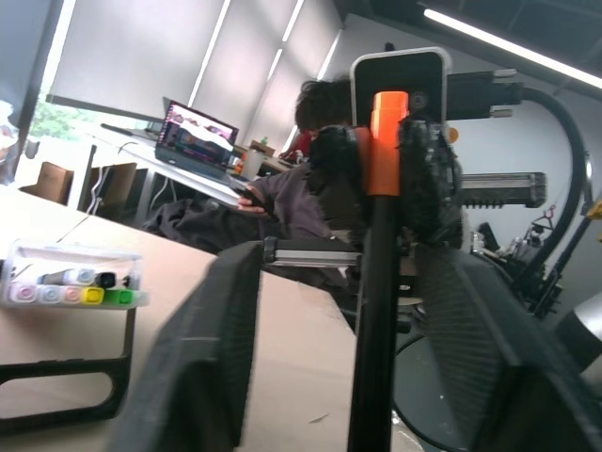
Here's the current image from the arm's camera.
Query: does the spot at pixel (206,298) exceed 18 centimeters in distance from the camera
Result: No.
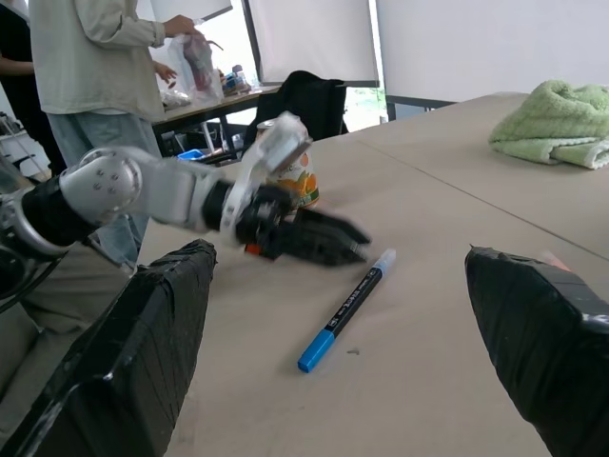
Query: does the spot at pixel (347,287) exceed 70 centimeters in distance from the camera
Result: No.
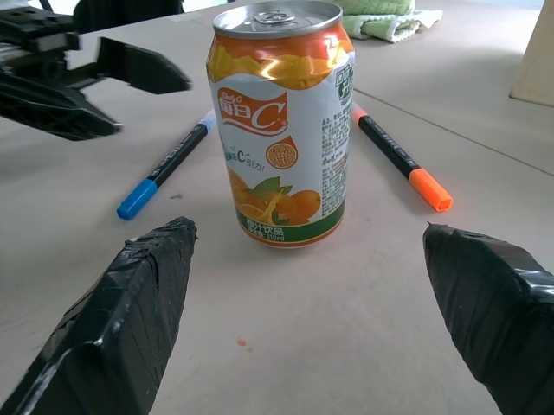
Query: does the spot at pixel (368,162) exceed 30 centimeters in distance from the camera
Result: No.
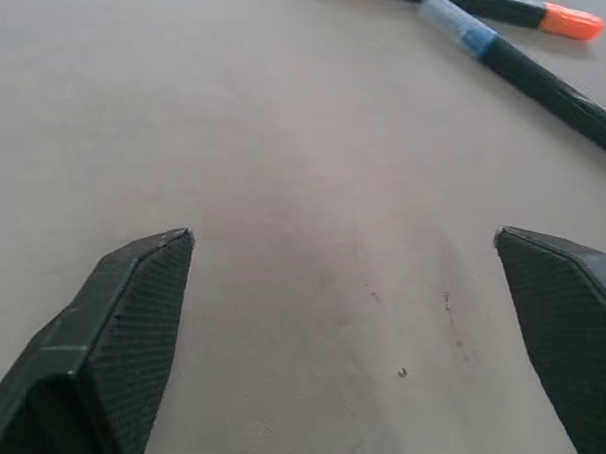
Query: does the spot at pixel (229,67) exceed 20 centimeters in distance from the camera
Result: No.
